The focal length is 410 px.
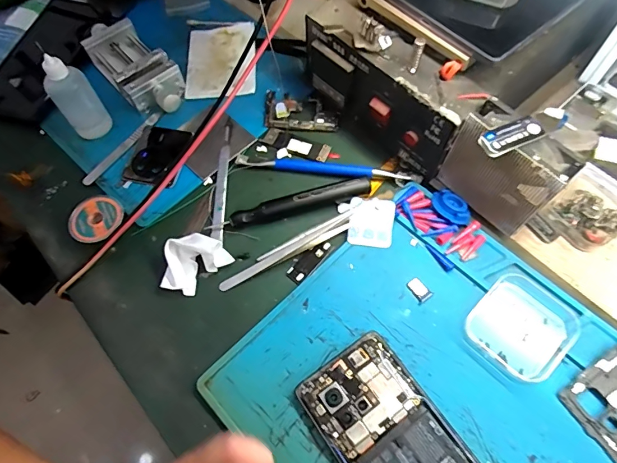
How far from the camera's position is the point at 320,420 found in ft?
0.914

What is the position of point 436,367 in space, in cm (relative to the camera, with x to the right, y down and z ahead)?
(9.3, 9.9, 29.7)

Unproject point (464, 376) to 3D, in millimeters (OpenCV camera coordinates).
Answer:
(111, 104, 293)

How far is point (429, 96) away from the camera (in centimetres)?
30.1

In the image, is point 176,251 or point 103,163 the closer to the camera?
point 176,251

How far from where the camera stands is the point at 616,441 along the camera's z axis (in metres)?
0.269

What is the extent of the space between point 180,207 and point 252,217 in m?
0.070

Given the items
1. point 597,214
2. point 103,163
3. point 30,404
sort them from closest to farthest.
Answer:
point 597,214
point 103,163
point 30,404

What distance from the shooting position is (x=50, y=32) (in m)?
0.457

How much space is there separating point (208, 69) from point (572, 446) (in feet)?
1.476

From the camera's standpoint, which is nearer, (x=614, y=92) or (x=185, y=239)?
(x=185, y=239)

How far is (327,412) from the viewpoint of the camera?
0.918ft

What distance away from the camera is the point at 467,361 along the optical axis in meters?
0.297

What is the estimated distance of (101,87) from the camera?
0.425 metres

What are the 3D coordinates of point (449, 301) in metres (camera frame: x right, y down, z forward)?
(0.109, 0.054, 0.318)

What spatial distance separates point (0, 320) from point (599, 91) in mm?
1324

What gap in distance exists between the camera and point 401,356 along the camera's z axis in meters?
0.300

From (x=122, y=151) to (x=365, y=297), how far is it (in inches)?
10.41

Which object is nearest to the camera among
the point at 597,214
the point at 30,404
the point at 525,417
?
the point at 525,417

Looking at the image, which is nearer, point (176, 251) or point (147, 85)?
point (176, 251)

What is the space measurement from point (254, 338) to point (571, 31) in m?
0.359

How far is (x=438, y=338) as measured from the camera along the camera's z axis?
30.6 centimetres

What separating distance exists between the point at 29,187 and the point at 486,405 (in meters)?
0.416
